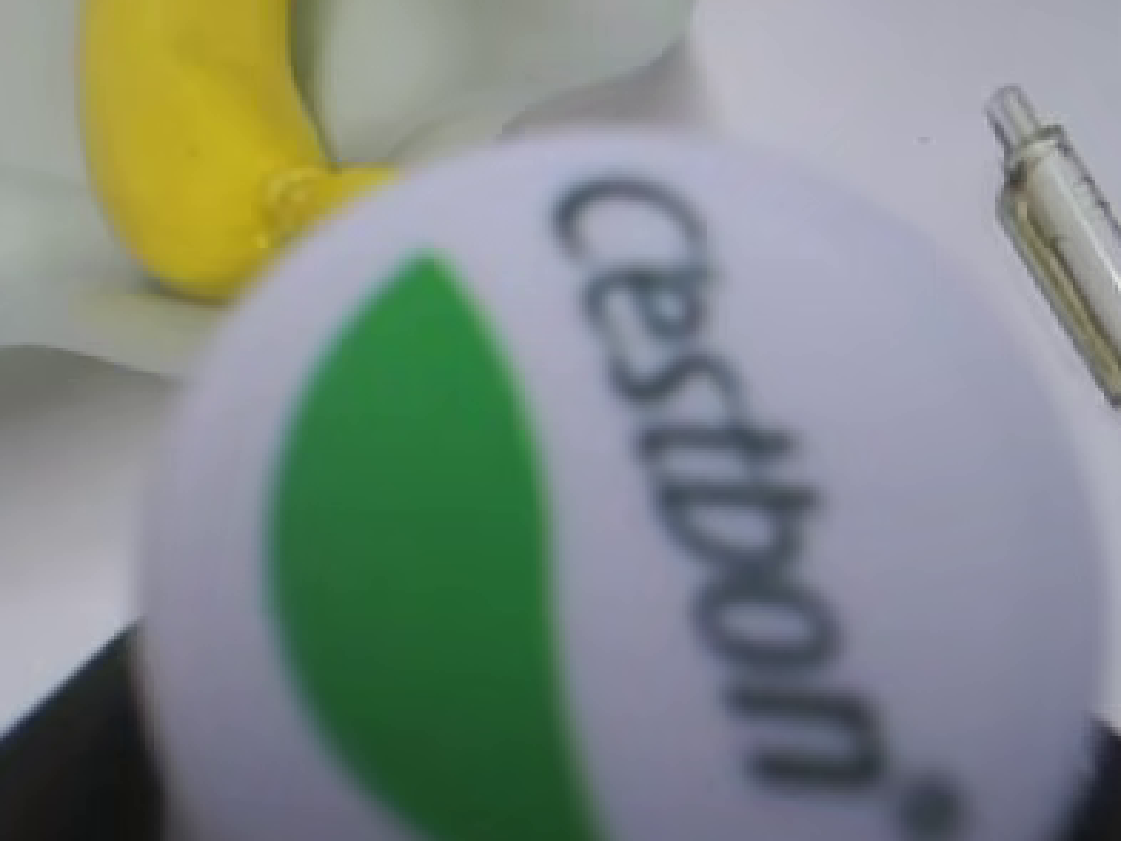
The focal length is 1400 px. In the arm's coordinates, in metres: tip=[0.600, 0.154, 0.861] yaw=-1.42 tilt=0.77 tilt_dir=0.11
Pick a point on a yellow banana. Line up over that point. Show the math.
Yellow banana: at (212, 172)
Spot straight below the gripper: (518, 824)
Error right in the image ≈ -0.045 m
Error up in the image ≈ 0.083 m
Image right, in the arm's axes = (cos(yaw), sin(yaw)) = (cos(-1.42), sin(-1.42)) = (0.150, -0.989)
Image up, in the arm's axes = (-sin(yaw), cos(yaw)) = (0.989, 0.150)
Move = error right * image right + error up * image up = -0.045 * (0.150, -0.989) + 0.083 * (0.989, 0.150) = (0.075, 0.057) m
Target = tip + move = (0.600, 0.154) + (0.075, 0.057) = (0.675, 0.211) m
Length of the move = sqrt(0.075^2 + 0.057^2) = 0.094 m
Already lined up (within 0.02 m)? 0.094 >= 0.02, so no
